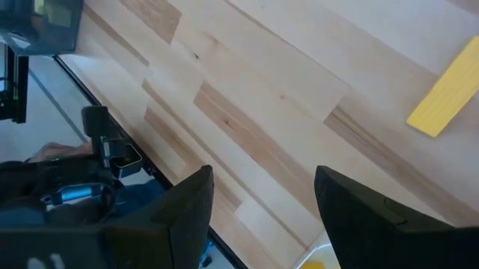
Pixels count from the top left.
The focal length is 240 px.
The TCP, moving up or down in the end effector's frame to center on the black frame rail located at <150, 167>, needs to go 14.0 centimetres down.
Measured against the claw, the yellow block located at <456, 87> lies right.
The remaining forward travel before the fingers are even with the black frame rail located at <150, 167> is 27.2 centimetres.
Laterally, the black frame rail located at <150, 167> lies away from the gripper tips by 16.6 centimetres to the left.
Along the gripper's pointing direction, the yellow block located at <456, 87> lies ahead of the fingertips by 8.3 centimetres.
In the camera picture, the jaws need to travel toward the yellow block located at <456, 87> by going up.
